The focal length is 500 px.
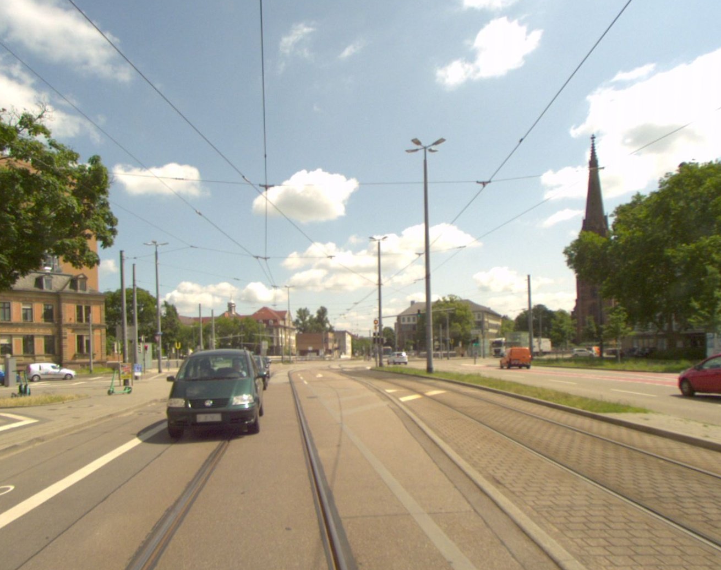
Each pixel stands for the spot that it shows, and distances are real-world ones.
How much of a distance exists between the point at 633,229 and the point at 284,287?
1762 inches

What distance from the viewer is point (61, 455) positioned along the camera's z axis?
8127mm

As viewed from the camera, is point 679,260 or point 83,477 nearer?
point 83,477

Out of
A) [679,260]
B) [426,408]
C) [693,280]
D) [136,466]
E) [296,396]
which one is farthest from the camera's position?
[693,280]

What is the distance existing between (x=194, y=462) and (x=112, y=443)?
2929 millimetres

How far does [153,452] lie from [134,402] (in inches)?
394

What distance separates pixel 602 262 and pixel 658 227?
739 cm

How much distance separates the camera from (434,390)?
19.3 meters

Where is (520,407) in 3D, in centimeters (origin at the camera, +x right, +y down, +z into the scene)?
(421, 333, 1354)

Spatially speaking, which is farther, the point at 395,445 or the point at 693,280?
the point at 693,280

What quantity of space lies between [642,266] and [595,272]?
41.0ft

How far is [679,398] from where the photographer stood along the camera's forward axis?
16.1m

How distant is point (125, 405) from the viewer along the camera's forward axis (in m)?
16.6

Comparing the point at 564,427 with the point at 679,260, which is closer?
the point at 564,427

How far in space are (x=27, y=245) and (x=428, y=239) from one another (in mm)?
21575

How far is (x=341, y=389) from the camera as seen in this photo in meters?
21.6

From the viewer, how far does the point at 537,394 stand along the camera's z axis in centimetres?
1562

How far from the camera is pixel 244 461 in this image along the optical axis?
7.45 meters

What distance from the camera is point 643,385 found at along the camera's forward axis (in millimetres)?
21369

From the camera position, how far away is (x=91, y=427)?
11399mm

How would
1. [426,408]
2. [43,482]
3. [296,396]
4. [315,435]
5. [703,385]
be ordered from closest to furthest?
1. [43,482]
2. [315,435]
3. [426,408]
4. [703,385]
5. [296,396]

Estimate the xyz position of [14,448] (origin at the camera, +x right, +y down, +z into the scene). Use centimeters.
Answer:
(-643, 299, 837)

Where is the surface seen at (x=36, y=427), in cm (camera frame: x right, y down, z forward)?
(-762, 330, 1070)
